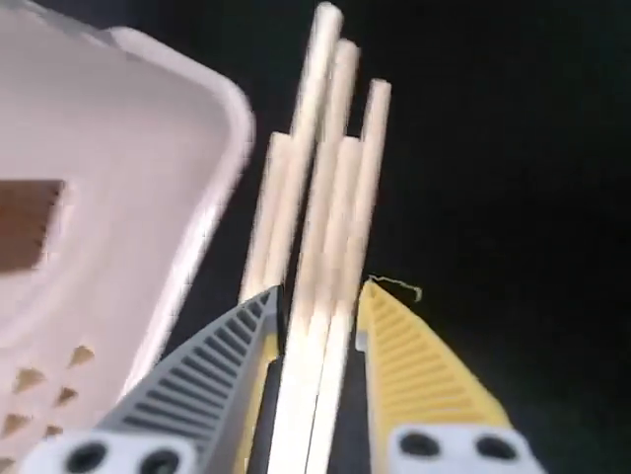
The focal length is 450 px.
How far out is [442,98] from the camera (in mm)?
119

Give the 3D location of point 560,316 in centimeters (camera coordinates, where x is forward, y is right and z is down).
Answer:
(11.3, 6.4, 2.1)

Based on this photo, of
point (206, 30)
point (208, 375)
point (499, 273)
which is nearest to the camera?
point (208, 375)

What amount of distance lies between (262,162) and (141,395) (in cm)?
7.8

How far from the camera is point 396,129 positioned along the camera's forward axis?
4.88 inches

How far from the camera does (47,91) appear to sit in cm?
17.5

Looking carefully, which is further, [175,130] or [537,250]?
[175,130]

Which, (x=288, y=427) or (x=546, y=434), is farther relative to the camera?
(x=288, y=427)

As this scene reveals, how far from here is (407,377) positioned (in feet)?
0.309

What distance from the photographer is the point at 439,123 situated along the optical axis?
0.119 meters

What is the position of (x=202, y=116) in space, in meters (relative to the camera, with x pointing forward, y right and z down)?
(0.148, -0.034, -0.038)

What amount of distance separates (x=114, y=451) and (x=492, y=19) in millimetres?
124

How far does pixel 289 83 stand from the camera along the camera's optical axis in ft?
0.443

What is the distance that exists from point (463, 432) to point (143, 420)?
0.185ft

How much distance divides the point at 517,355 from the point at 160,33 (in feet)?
0.487

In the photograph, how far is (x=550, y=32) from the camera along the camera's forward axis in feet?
0.353

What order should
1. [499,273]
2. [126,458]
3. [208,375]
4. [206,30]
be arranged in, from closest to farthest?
1. [126,458]
2. [208,375]
3. [499,273]
4. [206,30]

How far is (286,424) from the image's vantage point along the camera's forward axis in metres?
0.146

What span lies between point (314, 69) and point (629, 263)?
0.095 meters

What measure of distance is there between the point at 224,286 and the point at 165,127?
58mm

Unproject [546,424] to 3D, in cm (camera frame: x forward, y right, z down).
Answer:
(11.6, 6.2, 5.0)

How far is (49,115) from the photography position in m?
0.175

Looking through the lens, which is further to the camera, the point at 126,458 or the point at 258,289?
the point at 258,289
